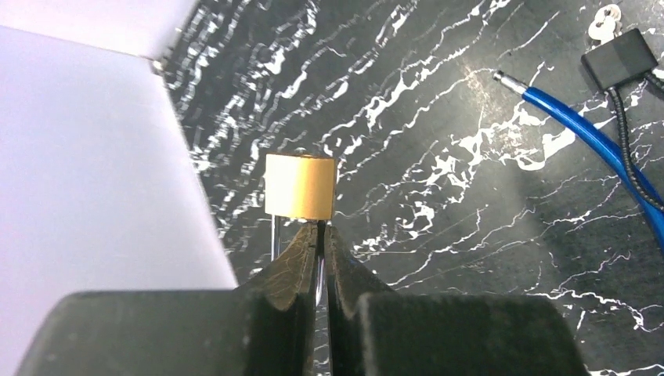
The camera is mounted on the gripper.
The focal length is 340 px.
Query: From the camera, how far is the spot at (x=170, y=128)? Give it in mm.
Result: Around 699 mm.
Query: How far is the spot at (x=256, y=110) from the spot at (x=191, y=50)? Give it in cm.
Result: Around 23.0 cm.
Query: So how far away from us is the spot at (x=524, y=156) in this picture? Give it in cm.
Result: Around 29.8 cm.
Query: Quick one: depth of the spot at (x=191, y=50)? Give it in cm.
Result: Around 63.9 cm.
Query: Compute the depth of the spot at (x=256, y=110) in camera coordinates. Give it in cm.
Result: Around 52.9 cm.
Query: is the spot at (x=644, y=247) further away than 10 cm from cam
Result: Yes.
